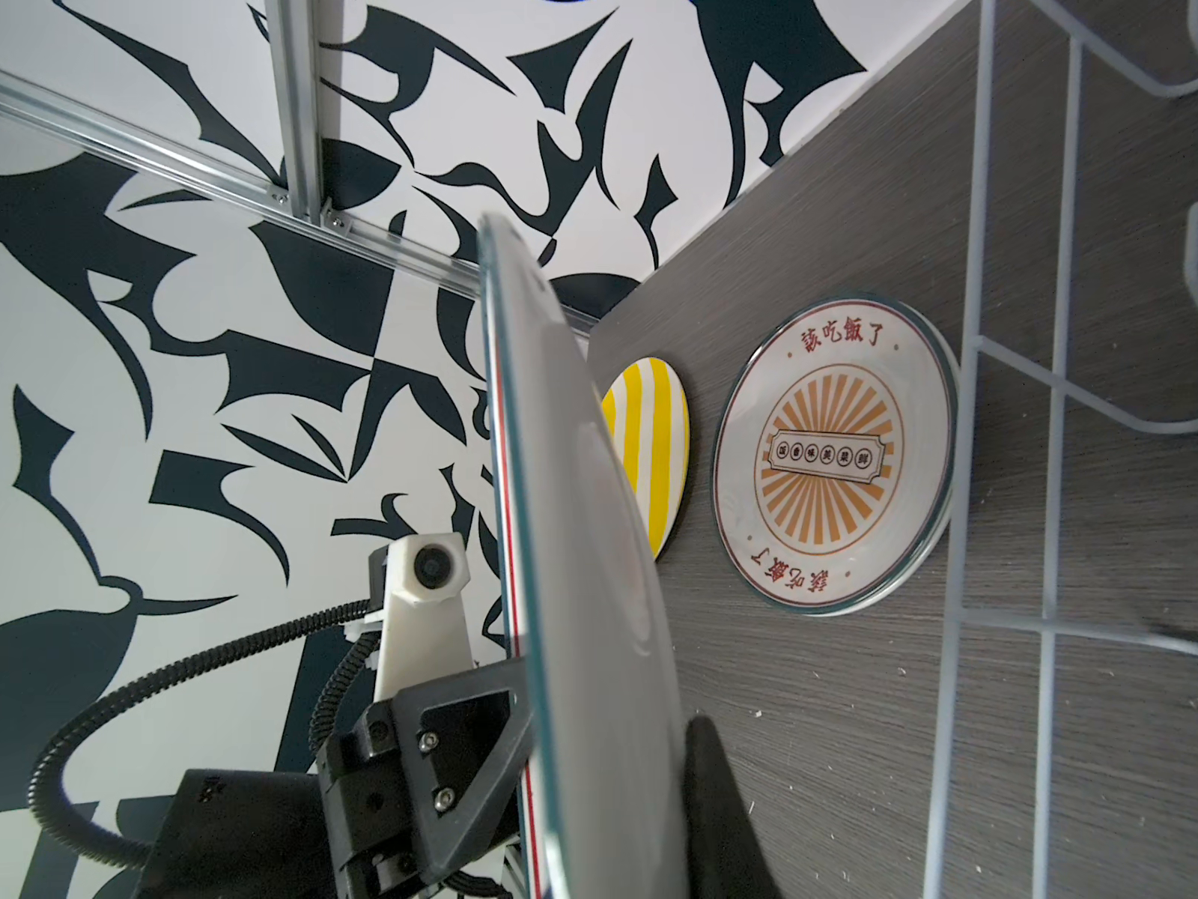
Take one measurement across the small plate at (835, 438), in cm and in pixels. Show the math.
True size ≈ 19.9 cm
Opposite edges: (822, 614), (843, 298)
Size in pixels = √((843 − 822)² + (614 − 298)²) = 317 px
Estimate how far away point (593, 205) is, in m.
0.623
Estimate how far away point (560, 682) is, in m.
0.060
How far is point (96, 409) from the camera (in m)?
0.542
